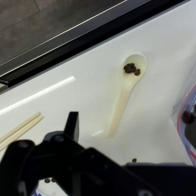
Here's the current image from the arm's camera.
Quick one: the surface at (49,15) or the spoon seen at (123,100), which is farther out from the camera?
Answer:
The surface at (49,15).
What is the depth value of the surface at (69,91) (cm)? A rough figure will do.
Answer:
31 cm.
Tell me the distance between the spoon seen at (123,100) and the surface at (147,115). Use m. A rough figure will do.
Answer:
0.05 m.
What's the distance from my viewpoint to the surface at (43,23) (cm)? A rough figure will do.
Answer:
111 cm.
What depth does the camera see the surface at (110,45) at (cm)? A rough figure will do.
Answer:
29 cm.
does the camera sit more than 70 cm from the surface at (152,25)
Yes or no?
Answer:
No.
